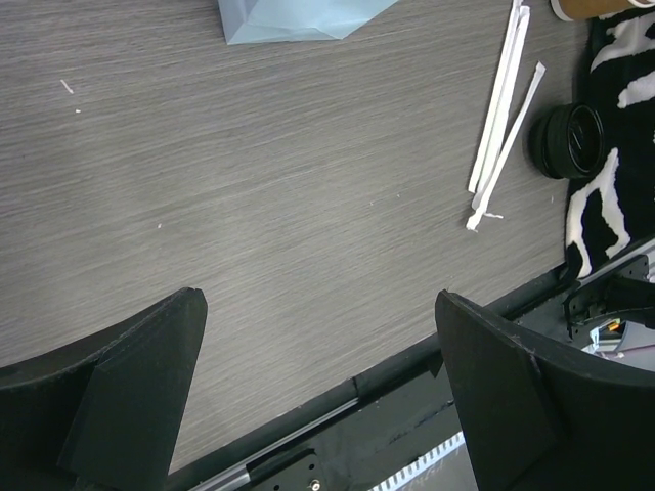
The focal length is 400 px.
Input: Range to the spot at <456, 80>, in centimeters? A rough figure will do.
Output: 44cm
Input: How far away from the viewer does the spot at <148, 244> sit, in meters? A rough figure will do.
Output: 0.33m
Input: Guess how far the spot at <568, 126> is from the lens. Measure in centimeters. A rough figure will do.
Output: 46cm
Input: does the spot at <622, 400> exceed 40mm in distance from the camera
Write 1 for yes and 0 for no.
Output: 1
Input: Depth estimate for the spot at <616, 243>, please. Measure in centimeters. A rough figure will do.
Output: 55cm
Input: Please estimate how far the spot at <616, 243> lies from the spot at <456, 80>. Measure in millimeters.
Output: 334mm
